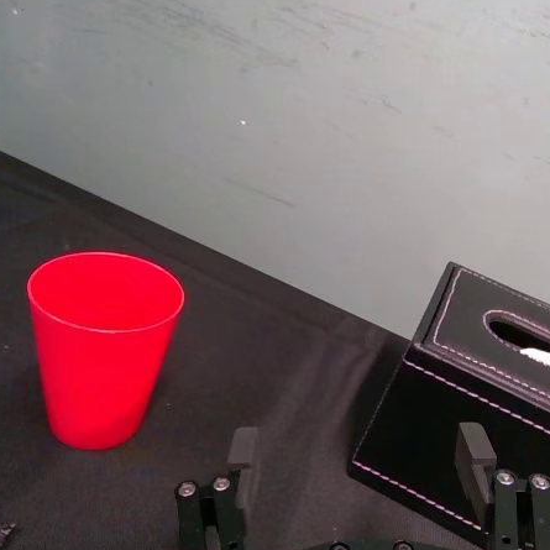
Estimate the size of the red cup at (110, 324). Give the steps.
Physical size ≈ 9.3 cm
Endpoints: (99, 252), (128, 437)
Apparent size = √((128 − 99)² + (437 − 252)²) = 187 px
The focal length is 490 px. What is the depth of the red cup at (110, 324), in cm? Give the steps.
Depth = focal length × physical size / apparent size = 490 × 9.3 / 187 = 24.4 cm
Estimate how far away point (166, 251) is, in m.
0.42
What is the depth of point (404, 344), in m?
0.41
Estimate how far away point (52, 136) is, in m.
0.80
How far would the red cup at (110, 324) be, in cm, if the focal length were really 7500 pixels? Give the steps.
Depth = focal length × physical size / apparent size = 7500 × 9.3 / 187 = 373.0 cm
